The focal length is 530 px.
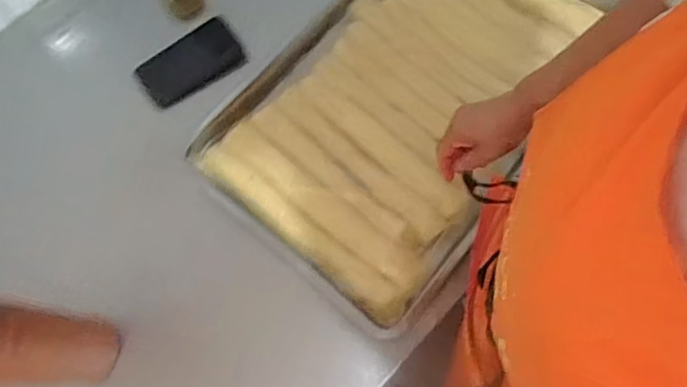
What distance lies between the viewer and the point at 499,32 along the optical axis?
30.24 inches

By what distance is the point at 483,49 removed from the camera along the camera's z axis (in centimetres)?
76.8

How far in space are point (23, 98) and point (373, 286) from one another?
0.71m

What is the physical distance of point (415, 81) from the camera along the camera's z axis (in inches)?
30.34

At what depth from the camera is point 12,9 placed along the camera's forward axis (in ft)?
2.85

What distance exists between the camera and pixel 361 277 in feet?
2.23

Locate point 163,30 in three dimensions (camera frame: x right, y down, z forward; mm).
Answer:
(-321, -294, 981)

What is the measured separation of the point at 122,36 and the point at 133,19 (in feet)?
0.12

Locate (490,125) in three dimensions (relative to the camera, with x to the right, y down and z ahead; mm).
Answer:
(161, -74, 564)

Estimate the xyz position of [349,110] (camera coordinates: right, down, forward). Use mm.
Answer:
(10, -119, 760)

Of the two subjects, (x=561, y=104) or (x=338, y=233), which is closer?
(x=561, y=104)

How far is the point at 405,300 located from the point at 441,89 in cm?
30.8

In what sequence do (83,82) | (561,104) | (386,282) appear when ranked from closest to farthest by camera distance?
(561,104), (386,282), (83,82)

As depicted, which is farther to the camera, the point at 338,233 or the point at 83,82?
the point at 83,82

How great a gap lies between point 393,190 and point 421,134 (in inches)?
3.68

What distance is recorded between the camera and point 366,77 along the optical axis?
775mm

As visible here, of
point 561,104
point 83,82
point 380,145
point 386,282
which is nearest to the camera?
point 561,104

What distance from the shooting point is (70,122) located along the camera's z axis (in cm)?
100.9

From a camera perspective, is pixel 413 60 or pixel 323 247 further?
pixel 413 60

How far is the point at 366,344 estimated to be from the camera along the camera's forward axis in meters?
0.69

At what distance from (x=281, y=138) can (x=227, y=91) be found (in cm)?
13.4

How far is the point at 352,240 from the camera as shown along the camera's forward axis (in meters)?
0.69

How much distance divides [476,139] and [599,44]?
0.532ft
